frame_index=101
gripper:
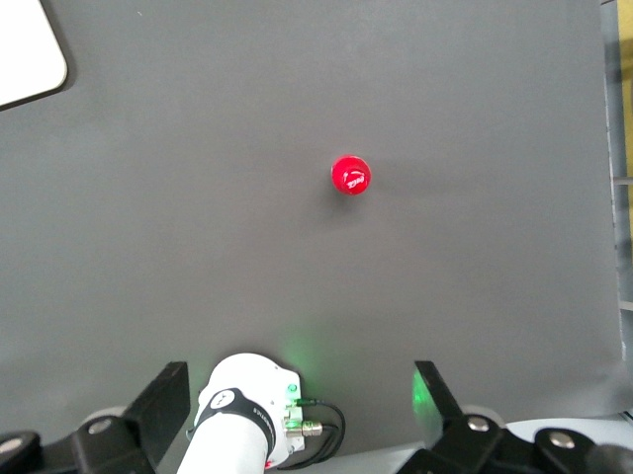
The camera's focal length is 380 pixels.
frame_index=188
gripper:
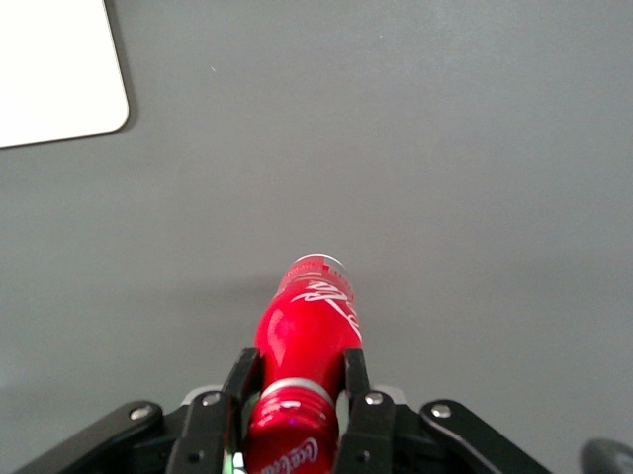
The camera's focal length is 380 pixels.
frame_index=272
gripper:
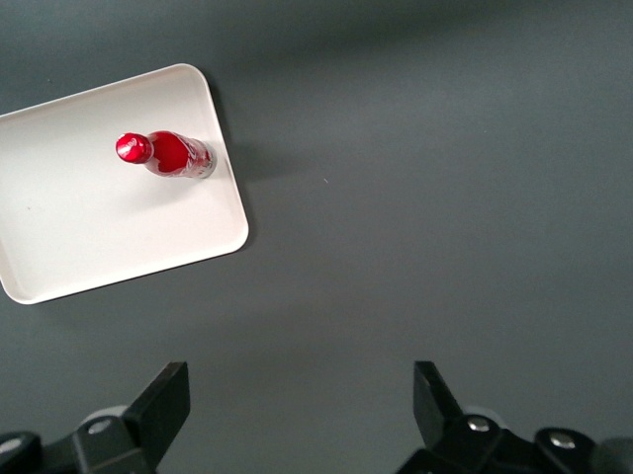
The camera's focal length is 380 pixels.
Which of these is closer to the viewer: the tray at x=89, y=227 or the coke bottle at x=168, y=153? The coke bottle, it seems.
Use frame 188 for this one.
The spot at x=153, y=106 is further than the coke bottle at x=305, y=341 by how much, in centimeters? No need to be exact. Around 39 cm deeper.
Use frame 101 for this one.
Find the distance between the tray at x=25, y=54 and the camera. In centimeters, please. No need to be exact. It's 56 cm away.
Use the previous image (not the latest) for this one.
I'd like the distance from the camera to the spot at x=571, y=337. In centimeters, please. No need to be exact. I'd estimate 59 cm.
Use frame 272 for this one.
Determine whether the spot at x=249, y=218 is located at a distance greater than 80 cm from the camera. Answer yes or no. No
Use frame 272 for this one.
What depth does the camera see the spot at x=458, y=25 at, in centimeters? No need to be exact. Roughly 51 cm from the viewpoint.
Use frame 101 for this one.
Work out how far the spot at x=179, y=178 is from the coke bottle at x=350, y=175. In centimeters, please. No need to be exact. The distance is about 31 cm.
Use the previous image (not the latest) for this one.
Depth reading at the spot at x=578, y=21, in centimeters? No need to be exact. Looks like 48 cm.
